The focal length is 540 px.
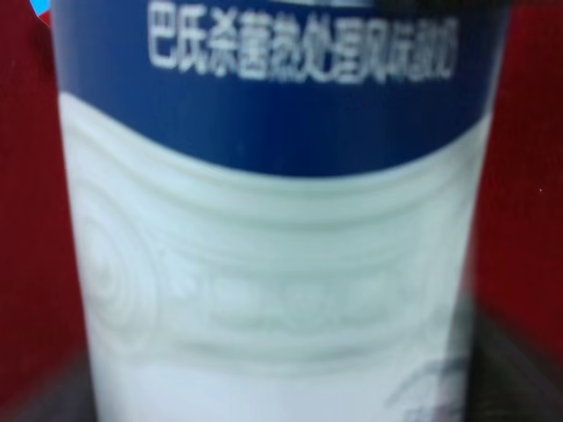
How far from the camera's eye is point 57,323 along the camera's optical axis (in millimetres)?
389

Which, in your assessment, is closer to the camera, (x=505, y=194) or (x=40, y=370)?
(x=505, y=194)

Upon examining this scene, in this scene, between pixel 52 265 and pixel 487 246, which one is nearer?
pixel 487 246

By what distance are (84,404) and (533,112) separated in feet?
1.15

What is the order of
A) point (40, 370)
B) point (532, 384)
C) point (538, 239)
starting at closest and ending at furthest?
point (532, 384)
point (538, 239)
point (40, 370)

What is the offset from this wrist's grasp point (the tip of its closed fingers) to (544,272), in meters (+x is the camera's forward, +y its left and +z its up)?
(0.211, -0.156, -0.009)

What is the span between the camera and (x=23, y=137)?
431 millimetres

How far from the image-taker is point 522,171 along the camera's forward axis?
0.35 meters

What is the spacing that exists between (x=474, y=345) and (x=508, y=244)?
0.27 metres

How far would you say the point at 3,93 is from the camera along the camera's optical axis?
445 mm

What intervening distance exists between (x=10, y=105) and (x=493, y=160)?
373 mm

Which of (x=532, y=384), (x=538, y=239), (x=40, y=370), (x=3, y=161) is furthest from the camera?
(x=3, y=161)

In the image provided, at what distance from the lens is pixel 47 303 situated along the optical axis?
1.294ft

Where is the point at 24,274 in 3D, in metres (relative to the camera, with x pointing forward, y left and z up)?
(0.404, 0.194, -0.047)

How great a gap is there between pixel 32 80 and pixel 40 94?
16 millimetres

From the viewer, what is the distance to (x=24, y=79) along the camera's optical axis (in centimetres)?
44.3

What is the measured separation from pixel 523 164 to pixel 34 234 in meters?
0.35

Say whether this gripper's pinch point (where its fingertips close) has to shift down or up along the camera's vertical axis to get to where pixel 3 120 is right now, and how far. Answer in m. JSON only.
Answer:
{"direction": "up", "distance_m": 0.103}

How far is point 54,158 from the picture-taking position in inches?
16.57

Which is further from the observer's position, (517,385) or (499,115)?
(499,115)

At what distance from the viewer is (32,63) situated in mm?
445

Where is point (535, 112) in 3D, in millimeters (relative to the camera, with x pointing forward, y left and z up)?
(354, -164, 65)

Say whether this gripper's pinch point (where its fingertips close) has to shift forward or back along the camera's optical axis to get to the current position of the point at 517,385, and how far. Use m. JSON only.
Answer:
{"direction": "back", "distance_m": 0.041}

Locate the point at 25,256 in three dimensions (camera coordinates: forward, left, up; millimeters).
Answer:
(407, 194, -33)

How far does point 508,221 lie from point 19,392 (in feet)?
1.16

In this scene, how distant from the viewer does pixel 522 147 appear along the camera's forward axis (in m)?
0.35

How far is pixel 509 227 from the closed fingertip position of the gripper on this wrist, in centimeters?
26.2
